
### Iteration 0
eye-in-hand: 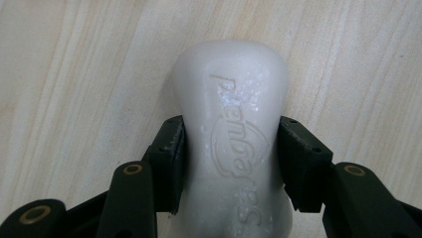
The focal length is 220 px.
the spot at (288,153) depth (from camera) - 8 cm
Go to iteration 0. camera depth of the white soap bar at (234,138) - 7 cm
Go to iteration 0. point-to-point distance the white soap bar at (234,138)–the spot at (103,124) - 8 cm

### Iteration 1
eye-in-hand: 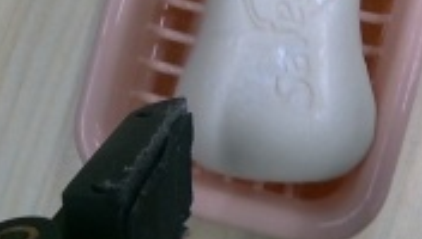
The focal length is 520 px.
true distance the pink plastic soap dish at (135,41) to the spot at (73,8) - 4 cm
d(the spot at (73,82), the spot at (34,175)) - 3 cm

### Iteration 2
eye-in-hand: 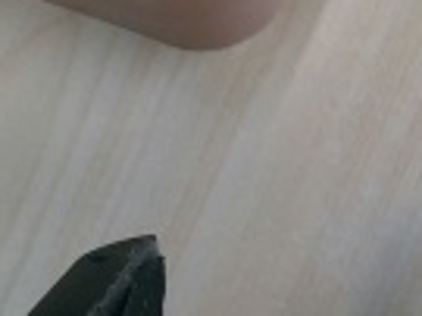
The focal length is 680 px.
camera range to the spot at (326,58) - 16 cm
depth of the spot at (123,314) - 8 cm
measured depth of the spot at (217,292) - 15 cm
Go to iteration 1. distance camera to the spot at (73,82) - 18 cm

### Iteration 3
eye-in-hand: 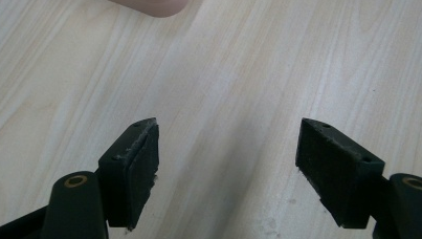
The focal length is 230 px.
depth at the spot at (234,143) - 15 cm
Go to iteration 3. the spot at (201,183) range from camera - 14 cm
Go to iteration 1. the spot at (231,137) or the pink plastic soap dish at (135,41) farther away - The pink plastic soap dish at (135,41)
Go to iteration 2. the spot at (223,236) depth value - 15 cm
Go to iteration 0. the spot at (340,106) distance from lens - 11 cm
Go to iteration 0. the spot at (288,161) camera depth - 8 cm
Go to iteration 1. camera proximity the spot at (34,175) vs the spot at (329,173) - The spot at (329,173)
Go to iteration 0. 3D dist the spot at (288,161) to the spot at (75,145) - 11 cm
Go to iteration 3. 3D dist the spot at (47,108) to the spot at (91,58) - 4 cm
